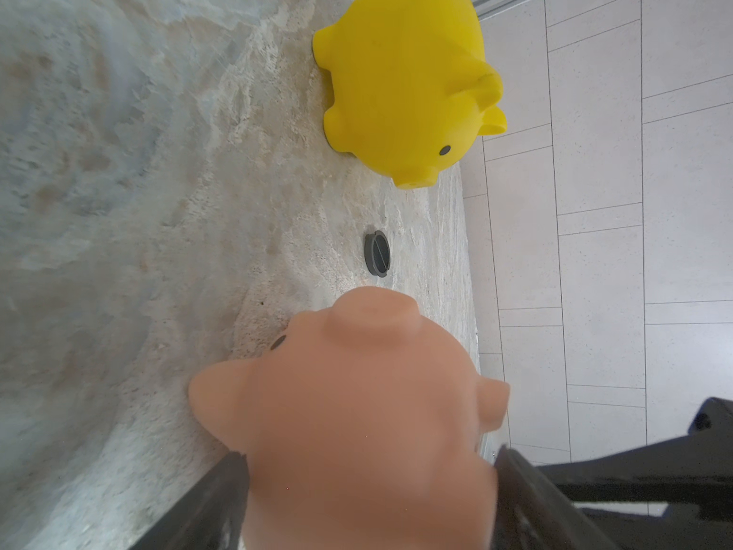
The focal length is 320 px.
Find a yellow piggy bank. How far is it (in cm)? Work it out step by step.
Position in the image: (401, 90)
Edge pixels: (333, 93), (496, 71)
Size in pixels = sqrt((496 - 333)^2 + (93 - 71)^2) = 164 px
Actual size ≈ 10.0 cm
Distance from the camera = focal length * actual size / size in pixels = 320 * 10.0 / 164 = 19.5 cm
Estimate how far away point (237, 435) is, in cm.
10.7
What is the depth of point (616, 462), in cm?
11.3
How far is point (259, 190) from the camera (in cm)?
16.1
